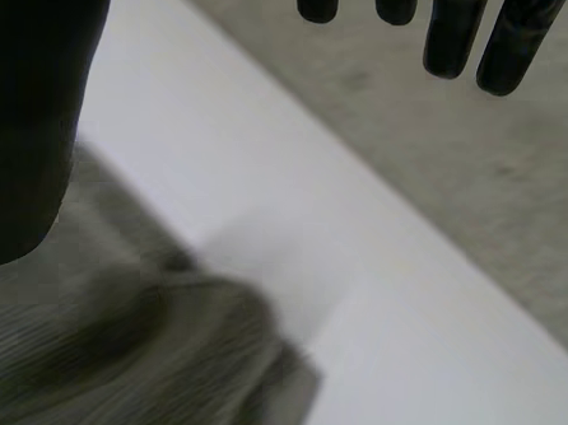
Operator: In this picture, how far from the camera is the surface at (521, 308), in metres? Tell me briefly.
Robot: Around 0.601 m.
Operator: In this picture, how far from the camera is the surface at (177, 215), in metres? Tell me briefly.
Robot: Around 0.396 m.
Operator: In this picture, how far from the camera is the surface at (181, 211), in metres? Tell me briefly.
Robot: Around 0.400 m.
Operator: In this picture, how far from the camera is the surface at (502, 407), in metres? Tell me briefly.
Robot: Around 0.444 m.
